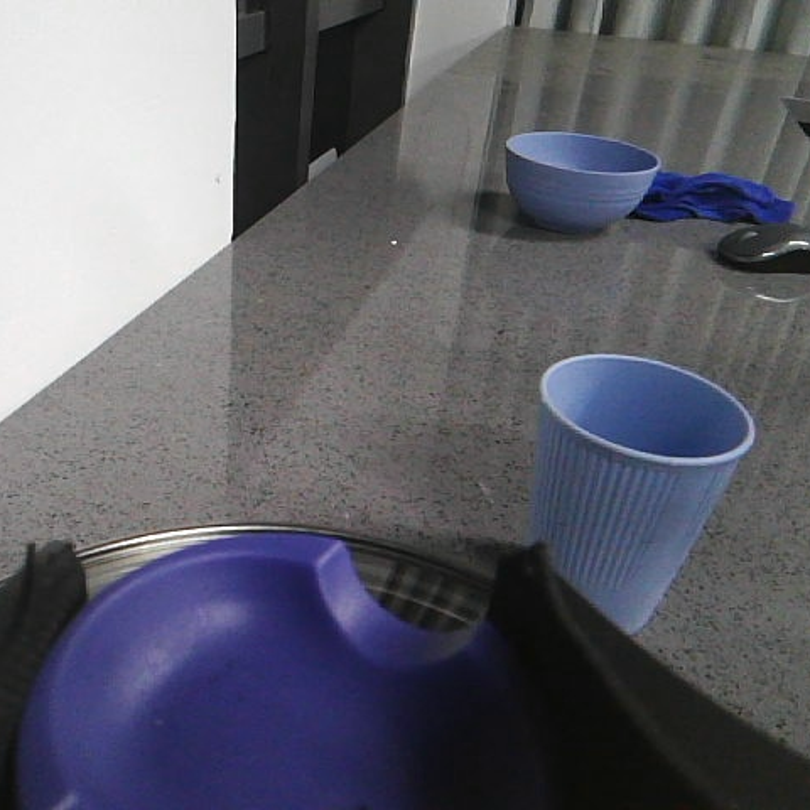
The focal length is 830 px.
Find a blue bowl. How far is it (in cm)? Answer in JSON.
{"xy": [574, 181], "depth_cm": 75.8}
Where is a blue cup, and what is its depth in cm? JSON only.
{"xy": [635, 456], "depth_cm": 30.9}
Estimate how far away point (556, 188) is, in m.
0.770
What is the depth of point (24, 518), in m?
0.401
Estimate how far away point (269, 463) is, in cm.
46.0
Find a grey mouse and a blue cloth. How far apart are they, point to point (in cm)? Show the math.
Grey mouse: at (761, 248), depth ≈ 74.9 cm
Blue cloth: at (714, 194), depth ≈ 88.0 cm
Offset across the image ≈ 8.0 cm
Depth offset = 88.0 − 74.9 = 13.1 cm
Total distance = √(offset across the image² + depth offset²) = √(8.0² + 13.1²) = 15.3 cm
